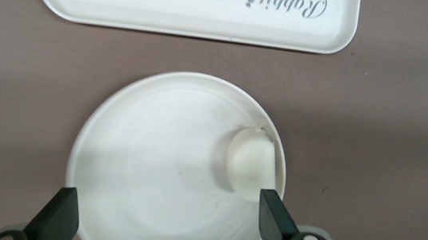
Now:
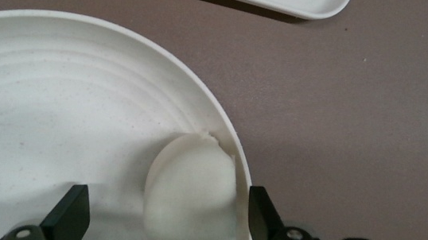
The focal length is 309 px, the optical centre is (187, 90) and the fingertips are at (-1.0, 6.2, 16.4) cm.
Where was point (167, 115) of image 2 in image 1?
[236, 117]
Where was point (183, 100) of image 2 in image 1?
[245, 109]
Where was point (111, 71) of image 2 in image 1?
[206, 95]
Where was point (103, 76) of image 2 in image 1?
[202, 98]
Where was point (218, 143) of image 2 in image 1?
[265, 133]
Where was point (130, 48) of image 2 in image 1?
[217, 85]
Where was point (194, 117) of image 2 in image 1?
[252, 118]
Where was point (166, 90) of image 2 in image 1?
[236, 104]
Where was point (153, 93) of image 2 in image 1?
[228, 106]
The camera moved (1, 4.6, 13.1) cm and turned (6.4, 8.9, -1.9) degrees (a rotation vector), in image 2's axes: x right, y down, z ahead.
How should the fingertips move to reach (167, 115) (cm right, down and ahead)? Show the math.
In image 1: (236, 117)
Lens distortion: small, but the parallax is too slight for a reliable depth
Estimated depth ≈ 16.2 cm
Right of the camera = (x - centre x) · depth / focal length = (167 - 187) · 16.2 / 309 = -1.0 cm
Down from the camera = (y - centre y) · depth / focal length = (115 - 90) · 16.2 / 309 = 1.3 cm
From the fingertips = (right, down, depth) - fingertips = (-1.0, 1.3, 16.2) - (-1.0, 6.2, 16.4) = (0.0, -4.9, -0.2) cm
Between the fingers? no
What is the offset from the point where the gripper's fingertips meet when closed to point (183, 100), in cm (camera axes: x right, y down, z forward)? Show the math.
In image 1: (245, 109)
Lens distortion: small
Without the rotation = (245, 109) rotated by (-6.4, -8.9, 1.9) degrees = (196, 145)
Disparity in y = 145 - 100 = 45 px
Pixels from centre = 145 - 90 = 55 px
Depth = (focal length · move down - pixels from centre · move ahead) / disparity = (309 · 4.6 - 55 · 13.1) / 45 = (1421.4 - 720.5) / 45 = 700.9 / 45 = 15.6 cm
Right of the camera = (x - centre x) · depth / focal length = (183 - 187) · 15.6 / 309 = -0.2 cm
Down from the camera = (y - centre y) · depth / focal length = (100 - 90) · 15.6 / 309 = 0.5 cm
From the fingertips = (right, down, depth) - fingertips = (-0.2, 0.5, 15.6) - (-1.0, 6.2, 16.4) = (0.8, -5.7, -0.8) cm
Between the fingers? no
